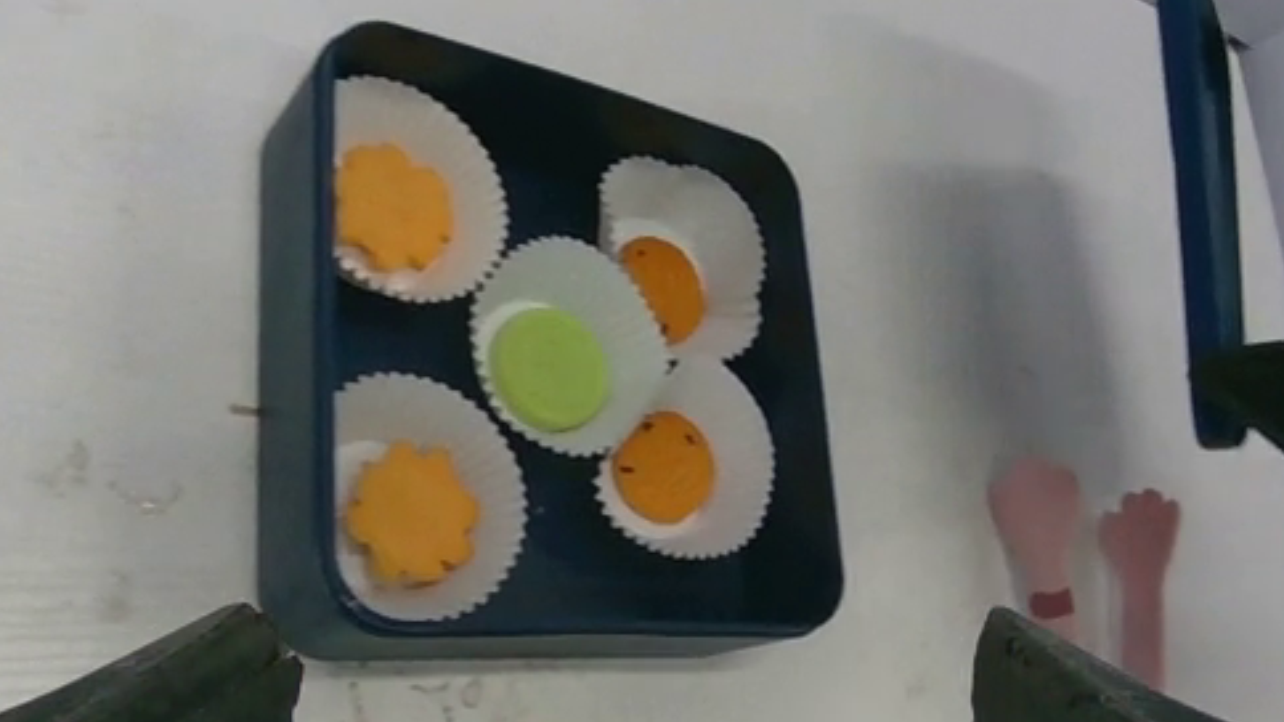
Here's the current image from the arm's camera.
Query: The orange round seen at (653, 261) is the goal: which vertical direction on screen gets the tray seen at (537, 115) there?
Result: Down.
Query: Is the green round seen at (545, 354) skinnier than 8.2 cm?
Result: Yes.
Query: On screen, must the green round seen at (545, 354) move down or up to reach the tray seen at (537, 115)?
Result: Up.
